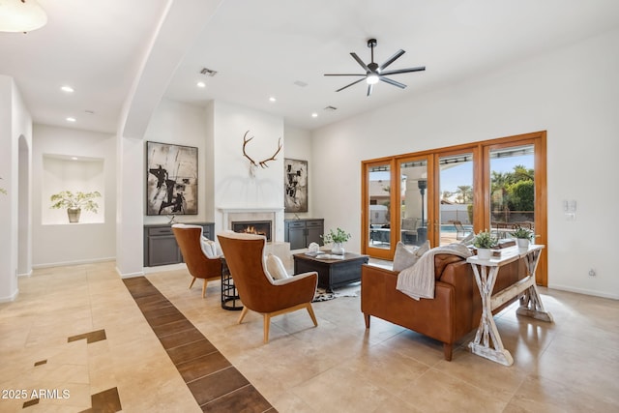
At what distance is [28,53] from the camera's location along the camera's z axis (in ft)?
12.1

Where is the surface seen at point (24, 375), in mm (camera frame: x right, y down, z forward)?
(-2189, 1301, 2230)

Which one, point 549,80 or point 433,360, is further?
point 549,80

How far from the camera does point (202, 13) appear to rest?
2500 millimetres

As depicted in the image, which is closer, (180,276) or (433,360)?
(433,360)

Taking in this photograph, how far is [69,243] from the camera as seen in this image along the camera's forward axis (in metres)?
6.49

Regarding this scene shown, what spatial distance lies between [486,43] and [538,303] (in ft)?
11.6

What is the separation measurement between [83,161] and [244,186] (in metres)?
4.13

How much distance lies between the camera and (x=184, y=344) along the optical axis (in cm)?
272

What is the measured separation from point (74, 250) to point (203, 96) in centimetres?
454

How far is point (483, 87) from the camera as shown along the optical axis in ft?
16.9

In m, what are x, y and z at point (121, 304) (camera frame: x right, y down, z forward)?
(-2.51, 1.30, 3.87)

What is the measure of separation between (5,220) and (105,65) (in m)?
2.52

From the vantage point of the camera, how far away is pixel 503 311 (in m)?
3.47

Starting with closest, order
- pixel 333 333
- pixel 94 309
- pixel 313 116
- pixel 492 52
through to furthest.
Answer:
pixel 333 333, pixel 94 309, pixel 492 52, pixel 313 116

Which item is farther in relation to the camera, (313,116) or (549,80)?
(313,116)

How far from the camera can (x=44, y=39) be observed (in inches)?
134

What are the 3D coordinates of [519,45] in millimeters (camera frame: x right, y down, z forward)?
(3069, -2342, 4234)

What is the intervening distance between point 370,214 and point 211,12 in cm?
565

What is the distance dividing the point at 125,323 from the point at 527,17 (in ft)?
19.7

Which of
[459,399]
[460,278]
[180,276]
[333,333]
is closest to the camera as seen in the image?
[459,399]

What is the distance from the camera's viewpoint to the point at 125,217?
526cm

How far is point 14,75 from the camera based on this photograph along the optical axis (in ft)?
13.7
